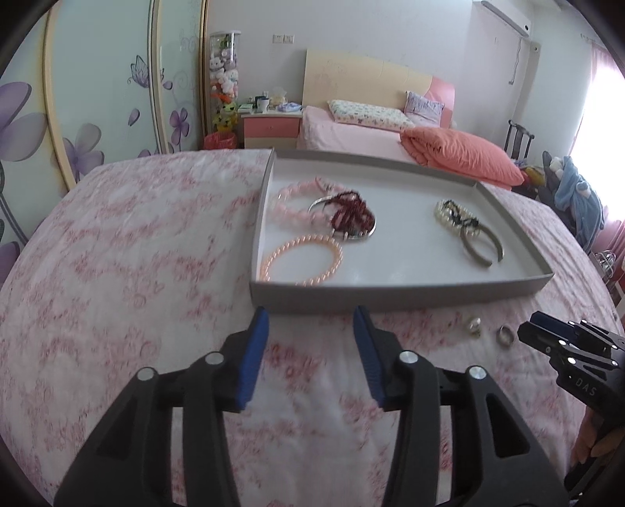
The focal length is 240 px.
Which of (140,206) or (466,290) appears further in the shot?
(140,206)

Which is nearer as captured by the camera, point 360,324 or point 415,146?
point 360,324

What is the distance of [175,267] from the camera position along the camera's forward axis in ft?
0.574

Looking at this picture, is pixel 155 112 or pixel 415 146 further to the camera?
pixel 415 146

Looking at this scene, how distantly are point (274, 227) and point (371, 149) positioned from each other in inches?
47.78

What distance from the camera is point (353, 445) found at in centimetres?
10.2

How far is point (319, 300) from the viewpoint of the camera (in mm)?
146

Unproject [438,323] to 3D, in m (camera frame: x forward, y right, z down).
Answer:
(0.164, 0.100, 0.054)

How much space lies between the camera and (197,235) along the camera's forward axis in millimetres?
204

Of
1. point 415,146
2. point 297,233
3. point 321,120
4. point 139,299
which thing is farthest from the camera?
point 321,120

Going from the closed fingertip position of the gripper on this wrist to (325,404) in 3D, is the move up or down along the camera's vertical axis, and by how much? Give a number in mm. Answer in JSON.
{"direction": "down", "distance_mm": 52}

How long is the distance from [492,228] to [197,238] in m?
0.371

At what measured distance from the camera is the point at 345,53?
1.469 m

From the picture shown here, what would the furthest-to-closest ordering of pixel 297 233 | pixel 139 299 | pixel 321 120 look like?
pixel 321 120 → pixel 297 233 → pixel 139 299

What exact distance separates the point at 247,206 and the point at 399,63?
7.569 ft

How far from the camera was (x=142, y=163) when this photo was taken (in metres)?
0.312

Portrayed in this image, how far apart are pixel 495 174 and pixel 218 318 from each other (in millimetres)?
1464

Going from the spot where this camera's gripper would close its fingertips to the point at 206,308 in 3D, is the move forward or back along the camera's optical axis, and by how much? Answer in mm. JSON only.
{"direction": "forward", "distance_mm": 24}

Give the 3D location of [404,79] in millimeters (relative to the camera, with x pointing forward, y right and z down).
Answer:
(1617, 839, -1584)

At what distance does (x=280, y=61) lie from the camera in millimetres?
1525

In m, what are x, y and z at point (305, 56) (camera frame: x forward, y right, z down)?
(1.507, -0.049, -1.665)

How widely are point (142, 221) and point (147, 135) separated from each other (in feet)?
4.006

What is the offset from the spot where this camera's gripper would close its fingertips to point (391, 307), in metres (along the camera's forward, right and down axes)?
(0.031, 0.057, 0.003)

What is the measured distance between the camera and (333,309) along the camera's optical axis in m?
0.156

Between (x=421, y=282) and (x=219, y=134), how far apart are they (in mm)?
1987

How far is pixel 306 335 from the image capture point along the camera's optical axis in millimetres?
150

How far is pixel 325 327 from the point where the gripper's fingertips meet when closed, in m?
0.031
